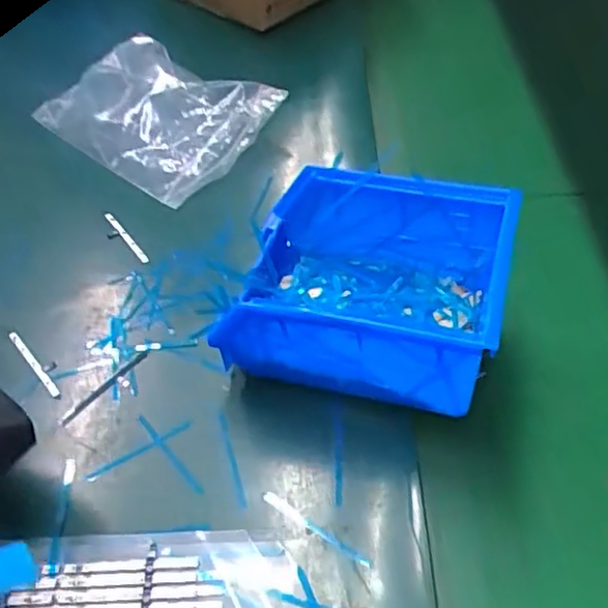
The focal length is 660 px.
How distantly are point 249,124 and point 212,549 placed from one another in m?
0.307

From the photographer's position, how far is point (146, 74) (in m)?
0.567

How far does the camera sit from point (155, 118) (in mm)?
502

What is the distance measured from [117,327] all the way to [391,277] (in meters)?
0.166

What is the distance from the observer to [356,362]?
32.6 cm

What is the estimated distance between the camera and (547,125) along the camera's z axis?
1154mm

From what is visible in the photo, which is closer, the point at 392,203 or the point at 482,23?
the point at 392,203

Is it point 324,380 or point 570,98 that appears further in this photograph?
point 570,98

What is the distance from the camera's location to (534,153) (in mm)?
1226

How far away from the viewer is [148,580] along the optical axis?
0.971 ft

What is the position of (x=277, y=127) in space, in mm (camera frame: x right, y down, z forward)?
(-22, -143, 544)

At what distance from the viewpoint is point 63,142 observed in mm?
540

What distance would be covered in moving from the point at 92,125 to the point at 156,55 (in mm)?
79

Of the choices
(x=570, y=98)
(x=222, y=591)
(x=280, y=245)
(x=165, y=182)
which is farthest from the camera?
(x=570, y=98)

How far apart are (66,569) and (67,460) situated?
5.9 cm

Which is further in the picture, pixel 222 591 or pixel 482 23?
pixel 482 23

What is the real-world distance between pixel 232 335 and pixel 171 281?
104mm

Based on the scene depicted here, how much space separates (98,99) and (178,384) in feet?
0.988

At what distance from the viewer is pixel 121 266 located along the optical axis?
443 millimetres

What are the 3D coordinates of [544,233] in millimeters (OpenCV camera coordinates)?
(147, -43, 406)

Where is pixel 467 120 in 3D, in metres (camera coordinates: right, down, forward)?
(0.280, -0.314, 1.140)

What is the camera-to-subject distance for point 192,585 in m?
0.293

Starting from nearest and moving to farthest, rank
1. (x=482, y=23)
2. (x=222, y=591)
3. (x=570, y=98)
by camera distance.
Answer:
(x=222, y=591), (x=482, y=23), (x=570, y=98)
